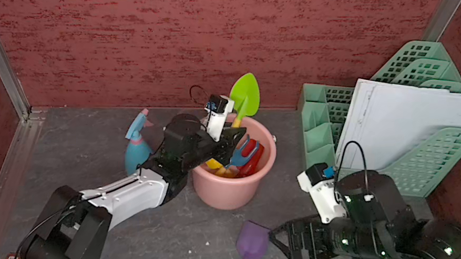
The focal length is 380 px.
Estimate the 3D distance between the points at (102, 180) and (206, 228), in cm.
32.1
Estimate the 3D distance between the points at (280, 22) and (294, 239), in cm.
64.5
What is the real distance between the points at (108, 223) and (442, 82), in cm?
87.9
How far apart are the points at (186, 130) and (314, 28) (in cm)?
56.0
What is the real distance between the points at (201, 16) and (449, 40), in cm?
64.7
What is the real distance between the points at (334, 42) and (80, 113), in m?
0.794
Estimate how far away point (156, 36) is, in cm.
105.6
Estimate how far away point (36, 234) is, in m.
0.529
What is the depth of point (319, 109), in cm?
115.9
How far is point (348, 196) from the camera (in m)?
0.505
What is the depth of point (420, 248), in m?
0.444
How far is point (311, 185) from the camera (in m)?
0.614
